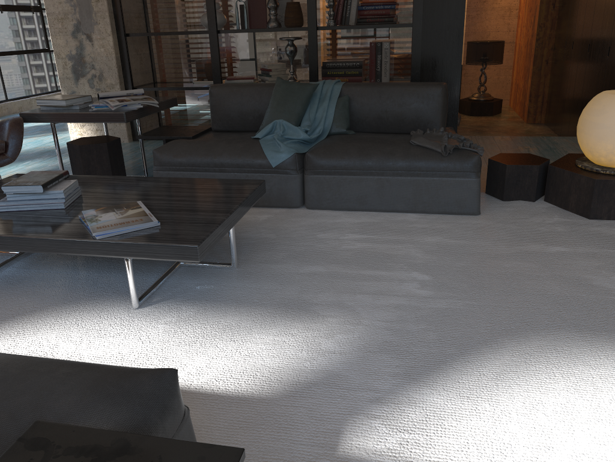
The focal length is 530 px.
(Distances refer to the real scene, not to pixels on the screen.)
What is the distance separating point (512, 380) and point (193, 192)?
1.66 meters

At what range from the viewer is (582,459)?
4.47 ft

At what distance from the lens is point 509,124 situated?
26.7 ft

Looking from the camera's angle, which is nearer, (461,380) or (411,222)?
(461,380)

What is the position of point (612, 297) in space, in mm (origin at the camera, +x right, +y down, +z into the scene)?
(1219, 265, 2130)

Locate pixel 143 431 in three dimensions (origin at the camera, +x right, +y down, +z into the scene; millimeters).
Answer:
(-320, 392, 1043)

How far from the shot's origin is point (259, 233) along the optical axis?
9.62 ft

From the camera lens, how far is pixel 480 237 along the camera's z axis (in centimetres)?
277

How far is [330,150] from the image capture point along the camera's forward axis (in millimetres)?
3176

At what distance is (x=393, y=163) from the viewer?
3.07 meters

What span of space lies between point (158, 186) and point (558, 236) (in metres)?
2.06

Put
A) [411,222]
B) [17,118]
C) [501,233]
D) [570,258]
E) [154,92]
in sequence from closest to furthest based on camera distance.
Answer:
[570,258] < [501,233] < [411,222] < [17,118] < [154,92]

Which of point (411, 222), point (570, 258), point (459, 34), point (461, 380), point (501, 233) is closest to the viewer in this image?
point (461, 380)

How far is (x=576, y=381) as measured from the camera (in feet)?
5.42

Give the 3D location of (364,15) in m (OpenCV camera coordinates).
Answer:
(0.53, -2.01, 4.97)

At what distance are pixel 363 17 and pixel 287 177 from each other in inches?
97.4

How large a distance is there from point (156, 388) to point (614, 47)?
5661 mm

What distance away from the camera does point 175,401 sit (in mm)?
1156

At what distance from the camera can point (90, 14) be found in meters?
5.06

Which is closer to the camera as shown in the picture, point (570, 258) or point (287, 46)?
point (570, 258)

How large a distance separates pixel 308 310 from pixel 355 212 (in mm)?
1193

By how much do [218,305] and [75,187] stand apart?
3.30 feet

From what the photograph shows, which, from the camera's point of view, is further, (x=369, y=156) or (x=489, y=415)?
(x=369, y=156)
